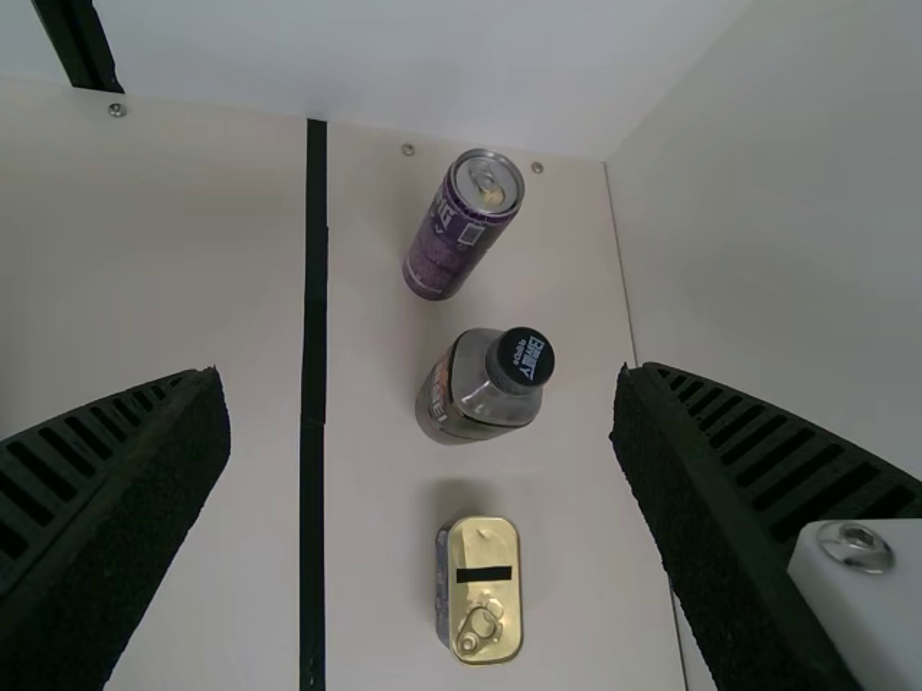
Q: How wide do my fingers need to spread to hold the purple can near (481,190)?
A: 53 millimetres
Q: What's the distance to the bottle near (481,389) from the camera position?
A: 360 millimetres
